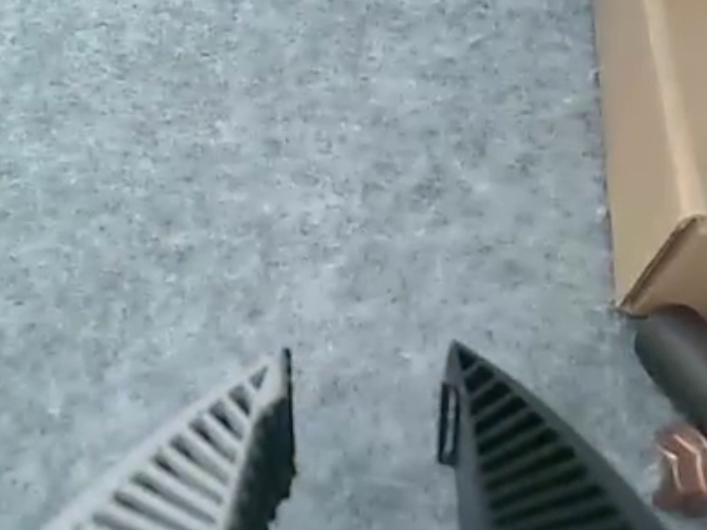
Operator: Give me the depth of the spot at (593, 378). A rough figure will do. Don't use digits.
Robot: Eighteen centimetres
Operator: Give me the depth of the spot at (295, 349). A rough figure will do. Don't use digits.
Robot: Eighteen centimetres
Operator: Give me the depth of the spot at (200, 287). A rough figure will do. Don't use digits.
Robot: Eighteen centimetres
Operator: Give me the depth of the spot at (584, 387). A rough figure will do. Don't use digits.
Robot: Eighteen centimetres
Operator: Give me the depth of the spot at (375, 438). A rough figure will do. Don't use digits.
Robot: Seventeen centimetres
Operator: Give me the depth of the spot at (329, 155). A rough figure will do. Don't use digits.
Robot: Twenty centimetres
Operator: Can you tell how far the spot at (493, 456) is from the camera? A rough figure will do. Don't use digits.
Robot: Ten centimetres
